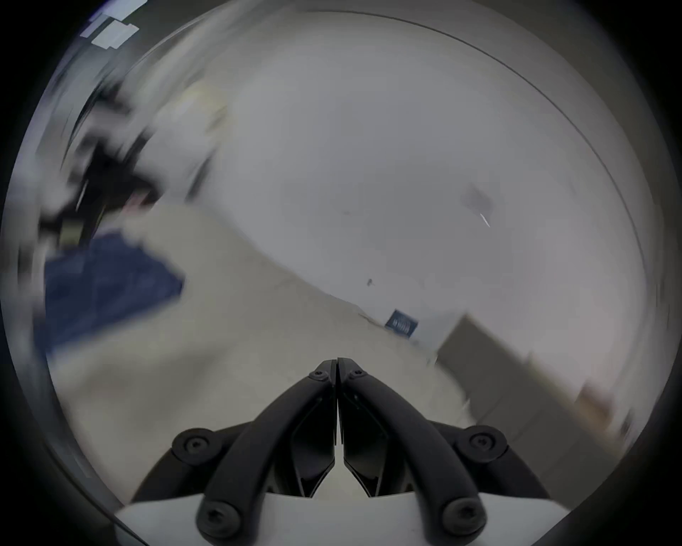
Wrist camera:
Q1. Estimate how far from the lens the point at column 318, row 319 is.
A1. 77.5 cm

Q2. Estimate how far from the lens the point at column 476, row 203 is.
A2. 101.1 cm

Q3. Estimate how far from the lens the point at column 259, row 239 is.
A3. 129.0 cm

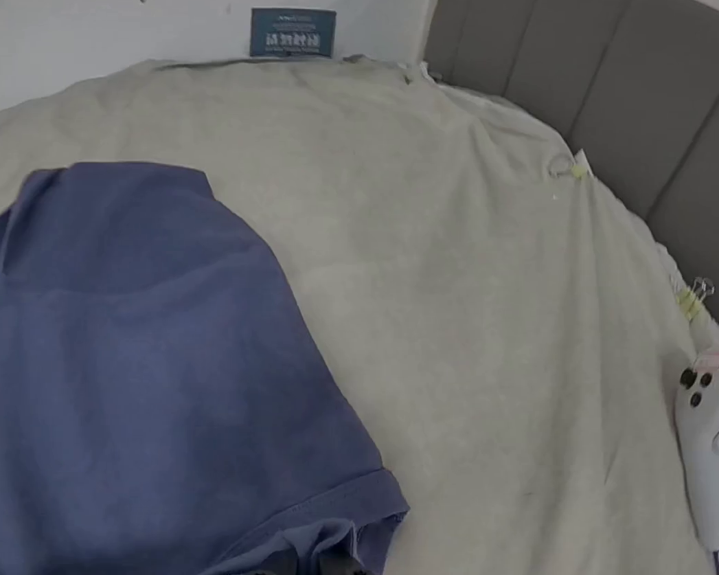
Q4. Estimate how far from the lens the point at column 579, row 490 is.
A4. 15.6 cm

Q5. Estimate how far from the lens the point at column 201, row 281 is.
A5. 19.6 cm

Q6. Estimate how far from the lens the point at column 520, row 164 is.
A6. 39.1 cm

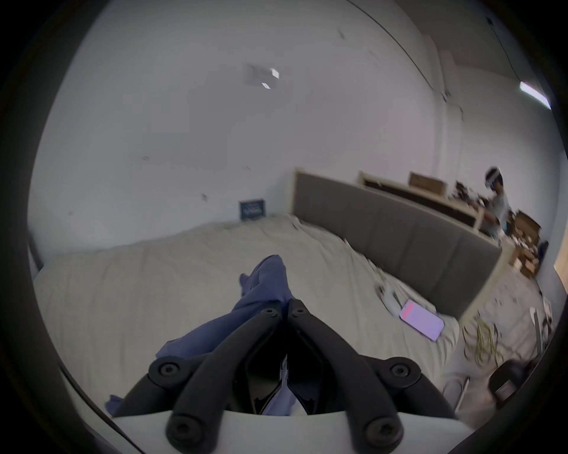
Q7. Estimate how far from the lens the point at column 227, row 284 is.
A7. 52.4 cm

Q8. Estimate how far from the lens the point at column 180, row 264 is.
A8. 59.2 cm

Q9. Estimate how far from the lens the point at column 156, row 176 is.
A9. 73.4 cm

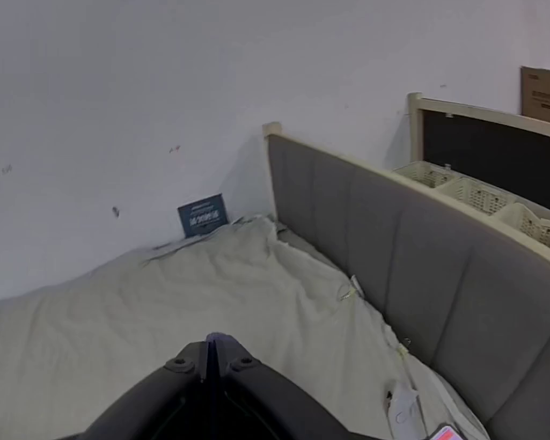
Q10. Estimate how far from the lens the point at column 417, row 278 is.
A10. 49.6 cm

Q11. Estimate how far from the lens the point at column 350, row 55 is.
A11. 116.0 cm

Q12. Estimate how far from the lens the point at column 466, row 108 is.
A12. 112.4 cm

